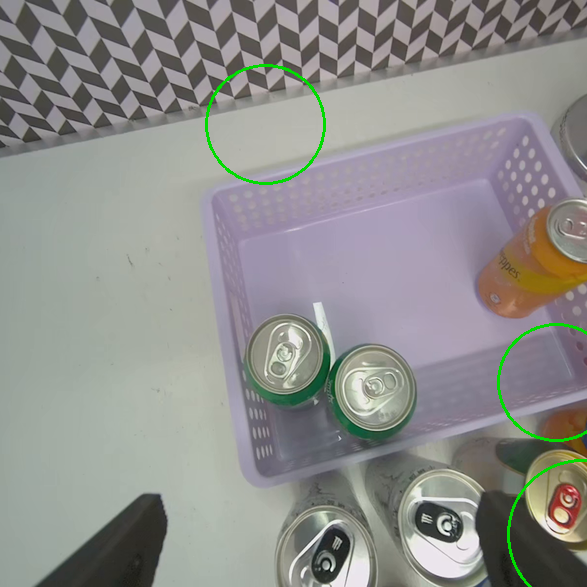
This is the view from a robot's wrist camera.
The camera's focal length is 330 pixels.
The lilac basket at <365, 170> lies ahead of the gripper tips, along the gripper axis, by 0.304 m.
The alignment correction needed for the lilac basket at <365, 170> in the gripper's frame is 0.068 m right and 0.057 m up.
